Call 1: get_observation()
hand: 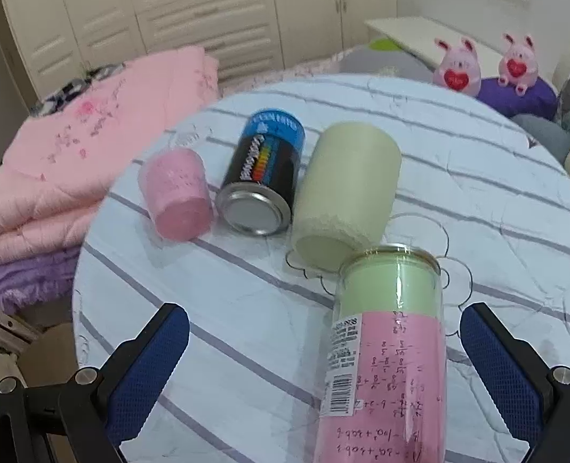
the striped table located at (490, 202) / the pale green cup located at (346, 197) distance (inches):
6
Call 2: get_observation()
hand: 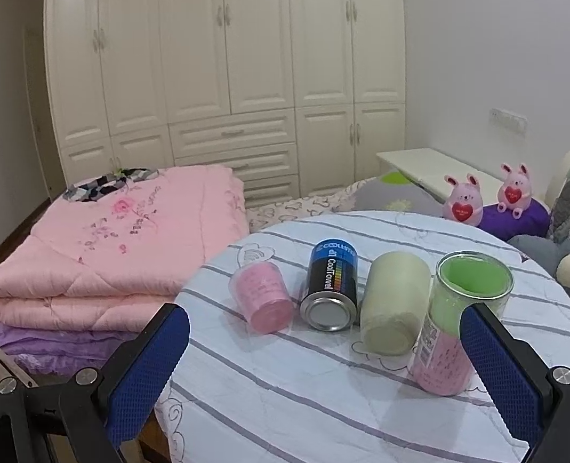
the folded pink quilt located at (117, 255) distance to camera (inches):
34
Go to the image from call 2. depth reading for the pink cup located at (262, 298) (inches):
14
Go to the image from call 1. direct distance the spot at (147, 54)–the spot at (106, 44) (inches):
11
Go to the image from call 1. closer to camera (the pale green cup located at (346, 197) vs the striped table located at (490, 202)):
pale green cup
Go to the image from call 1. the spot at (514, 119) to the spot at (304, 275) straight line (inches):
28
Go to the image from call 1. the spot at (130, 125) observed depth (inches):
33
